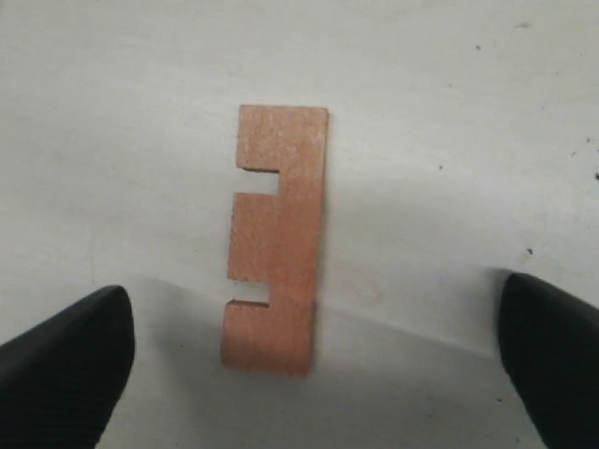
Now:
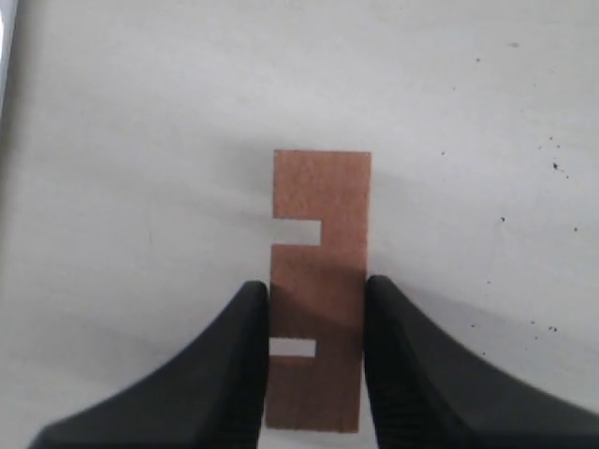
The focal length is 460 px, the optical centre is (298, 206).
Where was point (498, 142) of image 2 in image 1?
[514, 149]
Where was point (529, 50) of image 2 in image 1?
[546, 30]
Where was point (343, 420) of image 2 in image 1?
moved
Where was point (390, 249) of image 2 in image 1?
[380, 291]
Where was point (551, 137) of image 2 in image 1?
[588, 140]
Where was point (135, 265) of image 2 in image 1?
hidden
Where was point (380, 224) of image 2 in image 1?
[365, 258]
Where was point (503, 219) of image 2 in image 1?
[529, 251]
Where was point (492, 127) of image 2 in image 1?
[505, 131]
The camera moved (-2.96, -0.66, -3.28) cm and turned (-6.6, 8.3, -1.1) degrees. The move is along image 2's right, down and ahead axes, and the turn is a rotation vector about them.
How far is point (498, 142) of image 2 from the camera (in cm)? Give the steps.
In image 1: (514, 149)
Lens distortion: small
With the camera's turn undone = (514, 149) rotated by (6.6, -8.3, 1.1) degrees = (442, 102)
Parallax in x = 442 - 498 = -56 px
Pixels from centre = 442 - 298 = 144 px
Depth = (focal length * move right - pixels from centre * move ahead) / parallax = (460 * (-2.96) - 144 * (-3.28)) / (-56) = (-1361.6 - (-472.32)) / (-56) = -889.28 / (-56) = 15.9 cm
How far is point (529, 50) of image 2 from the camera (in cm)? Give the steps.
In image 1: (546, 30)
Lens distortion: small
With the camera's turn undone = (546, 30) rotated by (6.6, -8.3, 1.1) degrees = (479, -15)
Parallax in y = -15 - 50 = -65 px
Pixels from centre = -15 - 206 = -221 px
Depth = (focal length * move down - pixels from centre * move ahead) / parallax = (460 * (-0.66) - (-221) * (-3.28)) / (-65) = (-303.6 - 724.88) / (-65) = -1028.48 / (-65) = 15.8 cm
